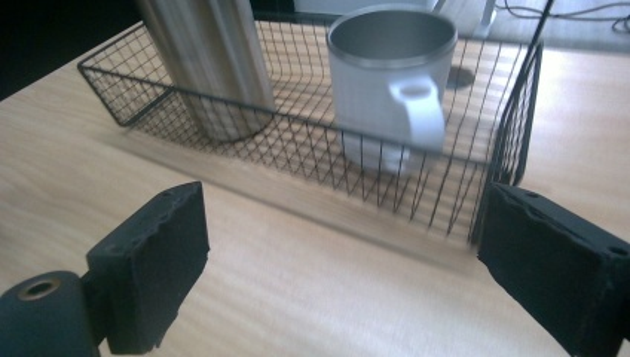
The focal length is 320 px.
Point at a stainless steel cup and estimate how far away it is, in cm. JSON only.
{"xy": [202, 30], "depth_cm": 24.1}
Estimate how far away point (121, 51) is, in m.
0.512
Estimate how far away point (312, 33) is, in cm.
46.4
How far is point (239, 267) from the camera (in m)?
0.231
